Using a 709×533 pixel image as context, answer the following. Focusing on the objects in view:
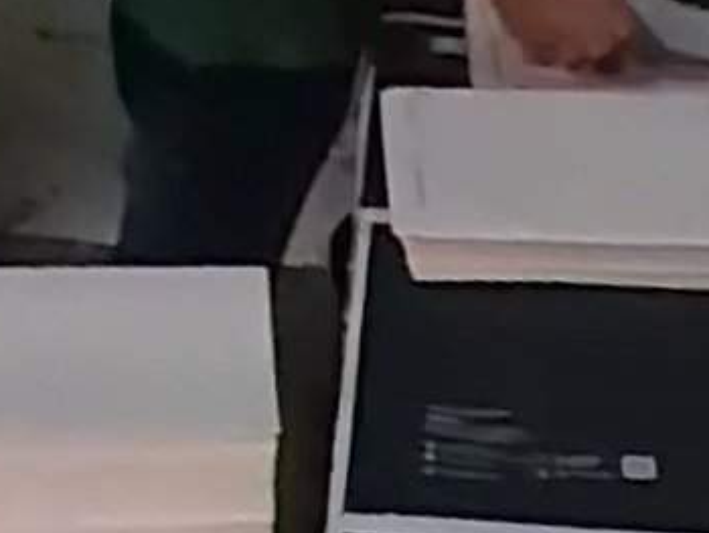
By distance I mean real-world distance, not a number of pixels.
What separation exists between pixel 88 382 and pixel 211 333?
88 mm

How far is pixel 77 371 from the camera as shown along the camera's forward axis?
1098 mm

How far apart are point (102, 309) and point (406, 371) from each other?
0.720 ft

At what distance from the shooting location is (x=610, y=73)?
1.203 metres

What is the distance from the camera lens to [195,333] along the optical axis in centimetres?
110.1

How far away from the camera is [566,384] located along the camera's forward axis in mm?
1102

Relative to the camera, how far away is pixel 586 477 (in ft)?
2.765

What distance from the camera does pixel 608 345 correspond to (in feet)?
3.469

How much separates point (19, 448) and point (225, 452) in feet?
0.462

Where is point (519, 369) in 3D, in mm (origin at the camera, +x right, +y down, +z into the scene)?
(114, 72, 1118)

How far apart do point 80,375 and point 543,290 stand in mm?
314

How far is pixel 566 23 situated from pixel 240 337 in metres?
0.335

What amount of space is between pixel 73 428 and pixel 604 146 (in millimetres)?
406

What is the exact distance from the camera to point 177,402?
108.0cm

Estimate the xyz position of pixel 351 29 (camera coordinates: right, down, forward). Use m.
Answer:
(-0.002, -0.200, 1.381)

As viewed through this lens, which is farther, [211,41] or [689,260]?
[211,41]

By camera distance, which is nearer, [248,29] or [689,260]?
[689,260]

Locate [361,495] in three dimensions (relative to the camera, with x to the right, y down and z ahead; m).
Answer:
(0.004, 0.119, 0.840)

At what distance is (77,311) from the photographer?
43.84 inches

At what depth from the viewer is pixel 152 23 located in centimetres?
153.2
